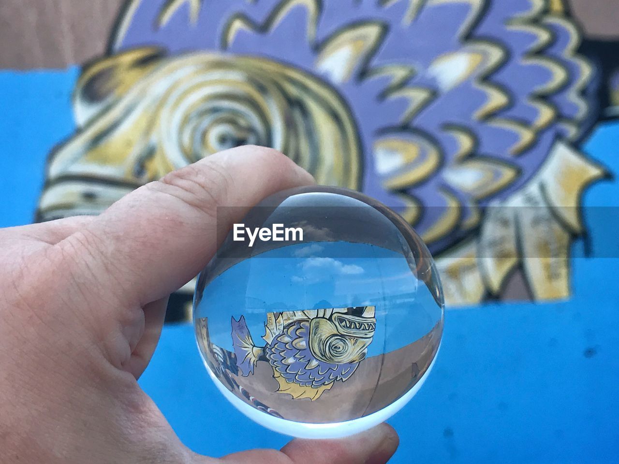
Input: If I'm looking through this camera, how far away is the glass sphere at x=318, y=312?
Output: ~191 mm
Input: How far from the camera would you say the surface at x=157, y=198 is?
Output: ~202 mm
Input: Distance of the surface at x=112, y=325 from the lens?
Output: ~186 mm
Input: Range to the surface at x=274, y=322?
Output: ~192 mm
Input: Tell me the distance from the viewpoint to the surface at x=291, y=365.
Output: ~194 mm
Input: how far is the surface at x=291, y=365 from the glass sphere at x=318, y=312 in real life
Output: ~19 mm
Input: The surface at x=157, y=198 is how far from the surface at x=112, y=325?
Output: ~43 mm
